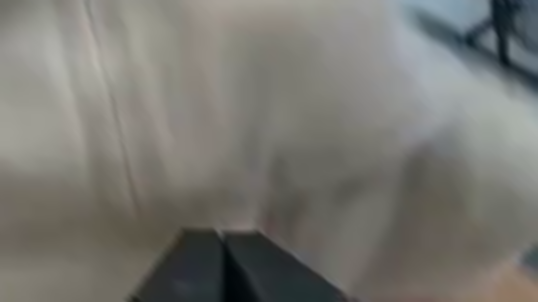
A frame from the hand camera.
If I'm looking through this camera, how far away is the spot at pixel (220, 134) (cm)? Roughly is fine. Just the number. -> 11
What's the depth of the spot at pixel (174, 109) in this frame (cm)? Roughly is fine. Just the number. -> 11
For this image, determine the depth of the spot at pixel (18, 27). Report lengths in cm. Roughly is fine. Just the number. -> 11
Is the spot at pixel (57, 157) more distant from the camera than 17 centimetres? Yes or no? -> no
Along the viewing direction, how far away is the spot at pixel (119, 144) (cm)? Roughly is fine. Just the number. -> 11
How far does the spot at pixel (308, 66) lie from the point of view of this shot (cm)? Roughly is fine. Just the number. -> 11
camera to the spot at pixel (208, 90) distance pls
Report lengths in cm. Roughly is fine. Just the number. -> 11
